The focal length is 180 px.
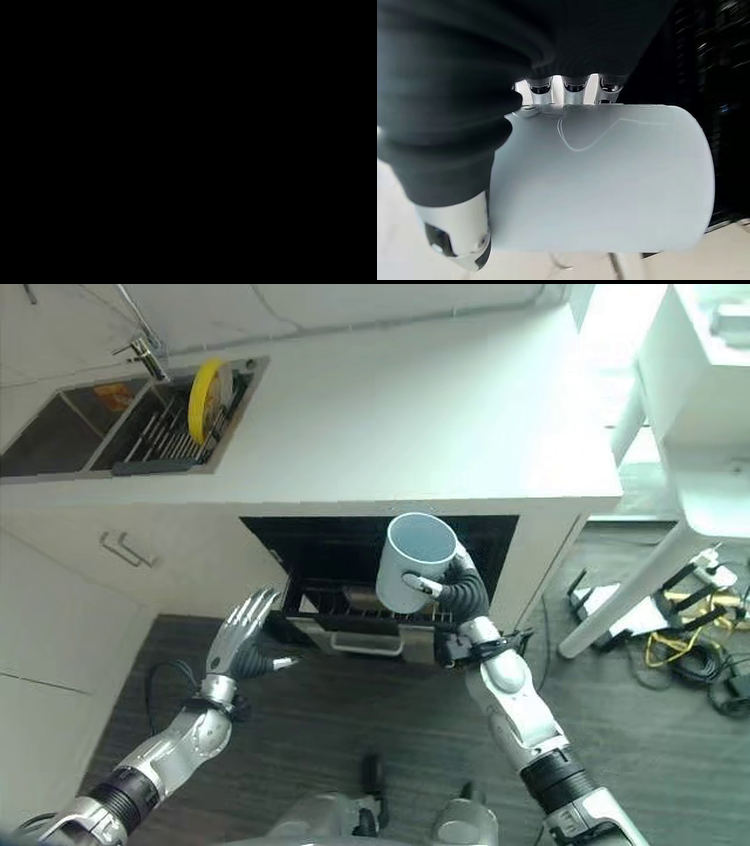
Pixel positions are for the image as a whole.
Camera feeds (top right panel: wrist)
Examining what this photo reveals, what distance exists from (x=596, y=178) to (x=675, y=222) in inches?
1.87

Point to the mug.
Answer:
(601, 181)

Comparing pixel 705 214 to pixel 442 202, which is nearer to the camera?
pixel 442 202

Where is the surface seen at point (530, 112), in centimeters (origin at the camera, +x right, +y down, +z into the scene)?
(-1.4, -2.2, 10.6)

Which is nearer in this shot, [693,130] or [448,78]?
[448,78]

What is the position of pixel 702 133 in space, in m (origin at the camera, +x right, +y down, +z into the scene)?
(0.081, -0.009, 0.101)

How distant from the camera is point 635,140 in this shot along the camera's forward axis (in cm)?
9.4

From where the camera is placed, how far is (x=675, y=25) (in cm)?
28.6

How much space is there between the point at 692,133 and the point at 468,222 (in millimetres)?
114

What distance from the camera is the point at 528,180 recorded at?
0.095 meters

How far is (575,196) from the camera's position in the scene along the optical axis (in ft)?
0.311

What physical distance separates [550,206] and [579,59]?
70 mm

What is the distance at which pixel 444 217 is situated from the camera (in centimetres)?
6.5

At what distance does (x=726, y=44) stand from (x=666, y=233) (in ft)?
1.223

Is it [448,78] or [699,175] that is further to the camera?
[699,175]

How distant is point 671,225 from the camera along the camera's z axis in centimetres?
9.6

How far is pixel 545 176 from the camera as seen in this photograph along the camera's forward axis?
0.095 m

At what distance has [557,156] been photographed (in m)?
0.096
